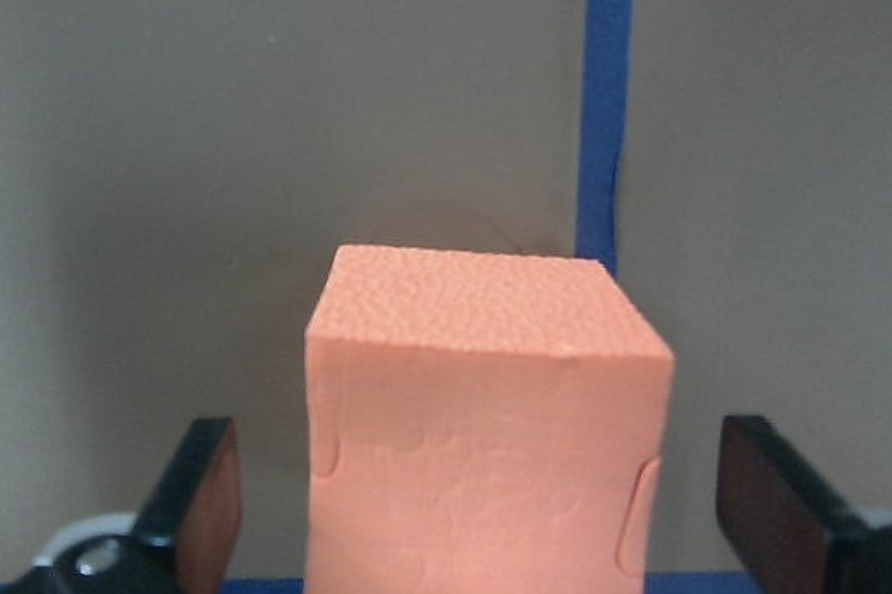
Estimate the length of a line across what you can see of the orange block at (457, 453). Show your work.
Physical span ≈ 5.5 cm
Endpoints: (311, 451), (657, 458)
Apparent span = sqrt((657 - 311)^2 + (458 - 451)^2) = 346 px
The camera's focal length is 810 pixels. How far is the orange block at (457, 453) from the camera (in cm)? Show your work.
Depth = focal length * physical span / apparent span = 810 * 5.5 / 346 = 12.9 cm
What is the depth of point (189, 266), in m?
0.187
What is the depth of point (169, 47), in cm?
17.5
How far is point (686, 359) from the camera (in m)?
0.193
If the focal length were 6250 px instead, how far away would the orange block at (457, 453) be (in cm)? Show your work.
Depth = focal length * physical span / apparent span = 6250 * 5.5 / 346 = 99.3 cm
